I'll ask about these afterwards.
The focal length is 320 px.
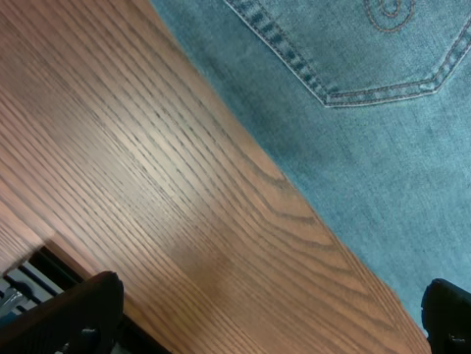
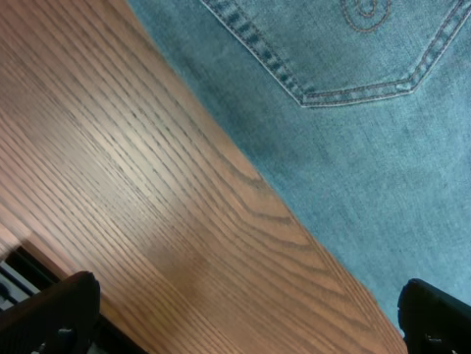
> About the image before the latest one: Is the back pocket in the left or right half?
right
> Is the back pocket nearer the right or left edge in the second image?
right
